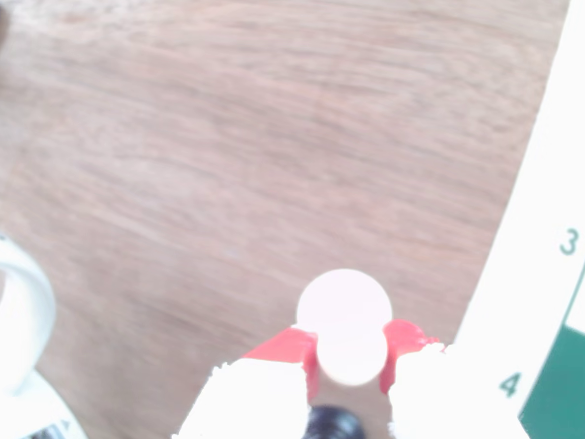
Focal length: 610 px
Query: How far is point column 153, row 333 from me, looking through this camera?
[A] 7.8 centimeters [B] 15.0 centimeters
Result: B
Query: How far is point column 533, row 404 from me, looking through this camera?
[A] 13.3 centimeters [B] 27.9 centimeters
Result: A
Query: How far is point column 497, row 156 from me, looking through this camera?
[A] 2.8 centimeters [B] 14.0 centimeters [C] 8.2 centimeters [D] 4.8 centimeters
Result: B
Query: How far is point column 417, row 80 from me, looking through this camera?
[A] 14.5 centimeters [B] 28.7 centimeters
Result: A
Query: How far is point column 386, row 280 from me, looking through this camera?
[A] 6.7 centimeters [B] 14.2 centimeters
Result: B
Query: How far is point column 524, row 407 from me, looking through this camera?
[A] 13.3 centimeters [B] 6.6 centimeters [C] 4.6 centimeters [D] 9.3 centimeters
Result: A
